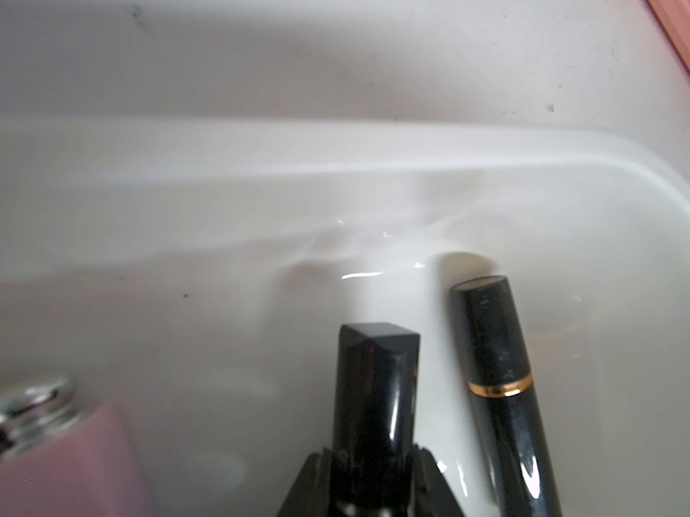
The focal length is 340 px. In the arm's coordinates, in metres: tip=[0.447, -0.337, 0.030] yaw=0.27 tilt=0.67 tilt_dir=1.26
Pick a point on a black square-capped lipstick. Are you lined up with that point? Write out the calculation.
Black square-capped lipstick: at (377, 384)
Going straight down, the gripper lands at: (371, 464)
Error right in the picture ≈ -0.008 m
Error up in the picture ≈ 0.026 m
Picture right, in the arm's axes = (cos(yaw), sin(yaw)) = (cos(0.27), sin(0.27)) = (0.964, 0.267)
Picture up, in the arm's axes = (-sin(yaw), cos(yaw)) = (-0.267, 0.964)
Move = error right × picture right + error up × picture up = -0.008 × (0.964, 0.267) + 0.026 × (-0.267, 0.964) = (-0.015, 0.023) m
New position = tip + move = (0.447, -0.337) + (-0.015, 0.023) = (0.432, -0.314) m
Distance to move = √((-0.015)² + 0.023²) = 0.027 m
Lined up (within 0.02 m)? 0.027 ≥ 0.02, so no
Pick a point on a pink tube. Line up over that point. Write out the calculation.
Pink tube: at (62, 501)
Going straight down, the gripper lands at: (371, 464)
Error right in the picture ≈ -0.065 m
Error up in the picture ≈ 0.009 m (measured in the arm's xy plane; from this camera angle, the point appears below the landing spot)
Picture right, in the arm's axes = (cos(yaw), sin(yaw)) = (cos(0.27), sin(0.27)) = (0.964, 0.267)
Picture up, in the arm's axes = (-sin(yaw), cos(yaw)) = (-0.267, 0.964)
Move = error right × picture right + error up × picture up = -0.065 × (0.964, 0.267) + 0.009 × (-0.267, 0.964) = (-0.065, -0.009) m
New position = tip + move = (0.447, -0.337) + (-0.065, -0.009) = (0.382, -0.346) m
Distance to move = √((-0.065)² + (-0.009)²) = 0.066 m
Lined up already (within 0.02 m)? 0.066 ≥ 0.02, so no
